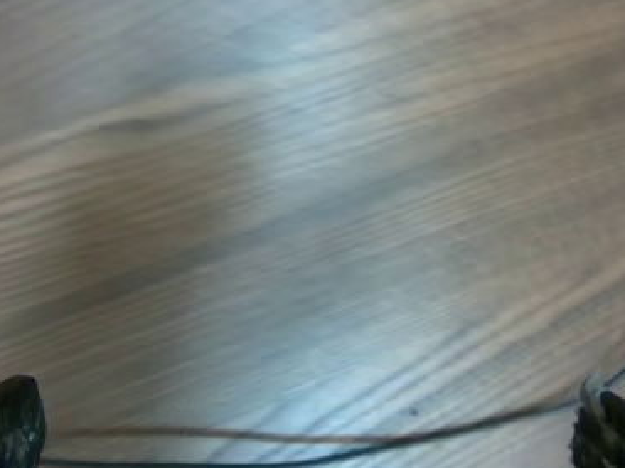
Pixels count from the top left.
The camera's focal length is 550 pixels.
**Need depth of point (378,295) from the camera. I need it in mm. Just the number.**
282

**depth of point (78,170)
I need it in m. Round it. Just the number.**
0.25

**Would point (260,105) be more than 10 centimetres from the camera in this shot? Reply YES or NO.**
YES

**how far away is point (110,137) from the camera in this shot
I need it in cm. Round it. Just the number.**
25

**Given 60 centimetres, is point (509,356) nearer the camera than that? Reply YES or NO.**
YES

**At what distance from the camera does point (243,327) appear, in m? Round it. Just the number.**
0.27

